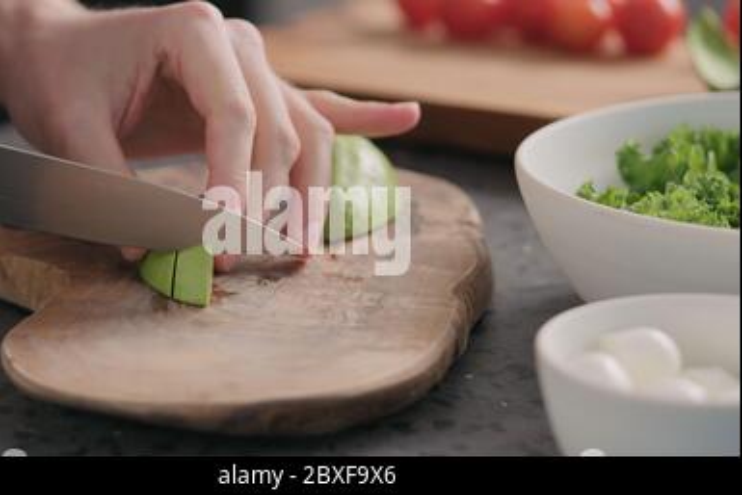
The mozzarella ball seen at (644, 355) sits 0.932 m from the camera.
The span of the mozzarella ball seen at (644, 355) from edge to edge is 0.025 m.
